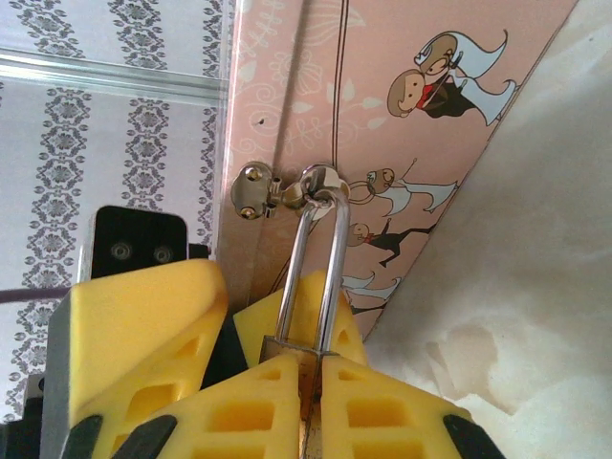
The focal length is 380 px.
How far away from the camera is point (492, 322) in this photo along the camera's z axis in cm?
12.0

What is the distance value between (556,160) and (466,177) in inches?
1.43

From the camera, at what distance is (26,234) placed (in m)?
0.61

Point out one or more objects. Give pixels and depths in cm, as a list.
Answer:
- pink tin (316,57): 9.5 cm
- counter (516,287): 11.1 cm
- hasp (274,188): 11.8 cm

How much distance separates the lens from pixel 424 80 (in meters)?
0.10

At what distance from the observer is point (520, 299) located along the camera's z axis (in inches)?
4.32

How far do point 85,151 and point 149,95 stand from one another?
15.6cm

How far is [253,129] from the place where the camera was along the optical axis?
0.10 metres

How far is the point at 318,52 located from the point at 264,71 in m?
0.01

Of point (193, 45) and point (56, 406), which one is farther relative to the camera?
point (193, 45)

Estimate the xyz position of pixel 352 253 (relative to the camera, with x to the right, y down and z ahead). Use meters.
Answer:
(0.019, 0.008, 0.153)

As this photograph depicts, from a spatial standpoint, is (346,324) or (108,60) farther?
(108,60)

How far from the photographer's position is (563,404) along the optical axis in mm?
95

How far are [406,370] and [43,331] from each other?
25.15 inches

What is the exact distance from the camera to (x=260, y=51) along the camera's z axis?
9.1cm

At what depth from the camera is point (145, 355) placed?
0.08 metres

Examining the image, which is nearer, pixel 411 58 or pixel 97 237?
pixel 411 58

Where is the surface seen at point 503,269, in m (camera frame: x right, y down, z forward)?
(0.062, 0.011, 0.117)
